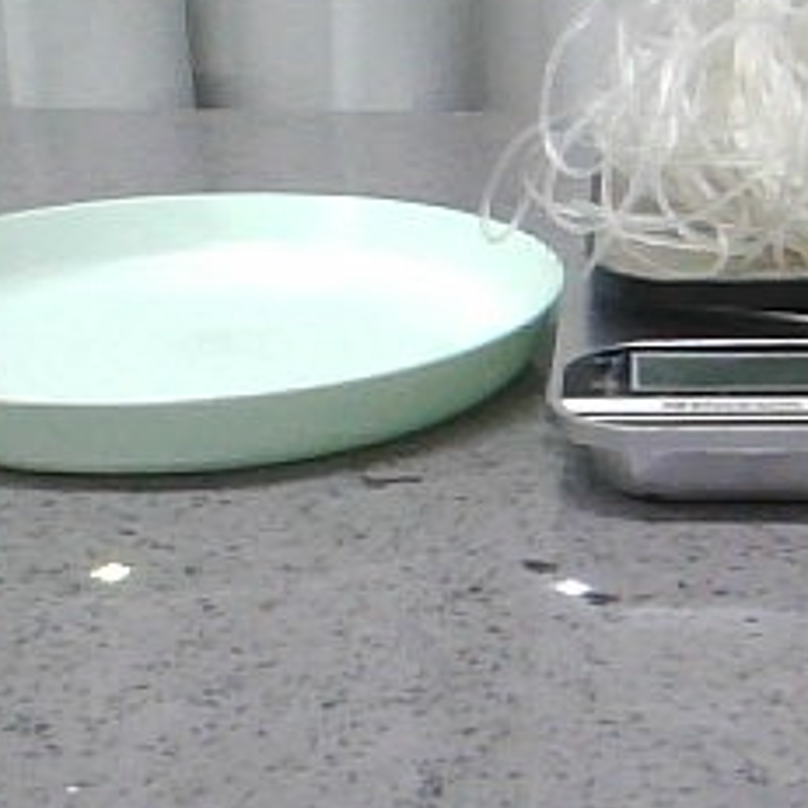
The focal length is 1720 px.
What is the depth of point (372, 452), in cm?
37.3
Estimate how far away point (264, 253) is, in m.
0.512
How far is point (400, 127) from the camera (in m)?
0.767
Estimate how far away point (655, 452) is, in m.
0.334
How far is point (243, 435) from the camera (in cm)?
35.4
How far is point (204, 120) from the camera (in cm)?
81.9
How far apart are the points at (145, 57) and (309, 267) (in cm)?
31.2
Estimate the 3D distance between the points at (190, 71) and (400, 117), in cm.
10.9
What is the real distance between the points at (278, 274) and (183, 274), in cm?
2.7
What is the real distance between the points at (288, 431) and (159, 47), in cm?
47.5
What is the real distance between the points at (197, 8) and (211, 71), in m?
0.029
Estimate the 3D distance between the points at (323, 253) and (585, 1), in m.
0.317
